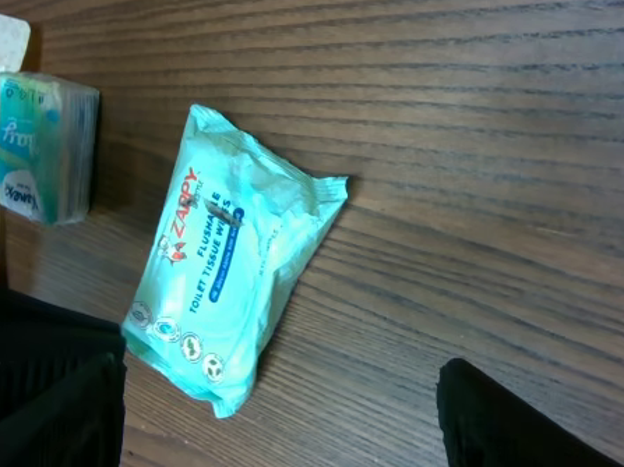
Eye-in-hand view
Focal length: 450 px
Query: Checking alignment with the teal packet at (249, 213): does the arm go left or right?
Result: left
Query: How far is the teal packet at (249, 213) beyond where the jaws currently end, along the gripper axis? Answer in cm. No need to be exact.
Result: 9
